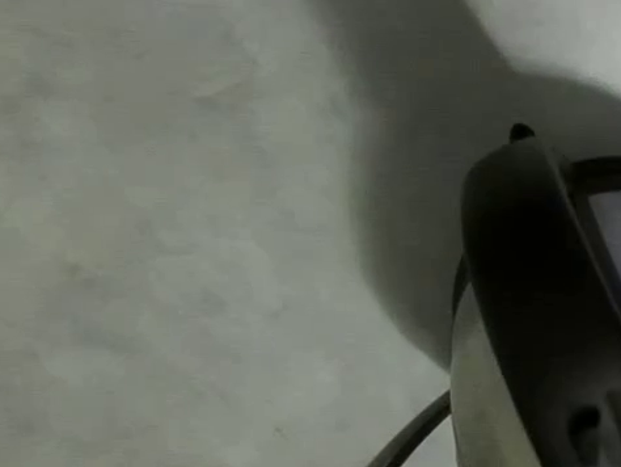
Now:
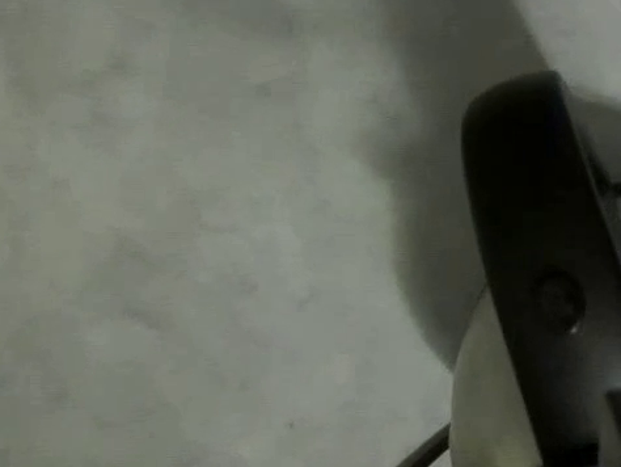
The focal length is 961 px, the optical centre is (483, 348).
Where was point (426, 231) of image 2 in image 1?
[399, 234]
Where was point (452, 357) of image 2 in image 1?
[440, 357]
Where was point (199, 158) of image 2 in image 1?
[145, 178]
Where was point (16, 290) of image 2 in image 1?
out of view
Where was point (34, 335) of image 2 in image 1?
out of view
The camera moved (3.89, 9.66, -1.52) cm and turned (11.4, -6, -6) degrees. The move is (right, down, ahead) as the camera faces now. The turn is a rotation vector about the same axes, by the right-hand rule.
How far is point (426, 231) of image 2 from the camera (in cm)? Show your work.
Match in image 1: (399, 234)
Lens distortion: small
Corrected for the turn = (399, 234) rotated by (-11.4, 6, 6) degrees = (502, 423)
Disparity in y = 423 - 231 = 192 px
Pixels from centre = 423 - 348 = 75 px
Depth = (focal length * move down - pixels from centre * move ahead) / disparity = (961 * 9.66 - 75 * (-1.52)) / 192 = (9283.26 - (-114)) / 192 = 9397.26 / 192 = 48.9 cm
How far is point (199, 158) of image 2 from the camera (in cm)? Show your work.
Match in image 1: (145, 178)
Lens distortion: small
Corrected for the turn = (145, 178) rotated by (-11.4, 6, 6) degrees = (268, 345)
Disparity in y = 345 - 158 = 187 px
Pixels from centre = 345 - 348 = -3 px
Depth = (focal length * move down - pixels from centre * move ahead) / disparity = (961 * 9.66 - (-3) * (-1.52)) / 187 = (9283.26 - 4.56) / 187 = 9278.7 / 187 = 49.6 cm
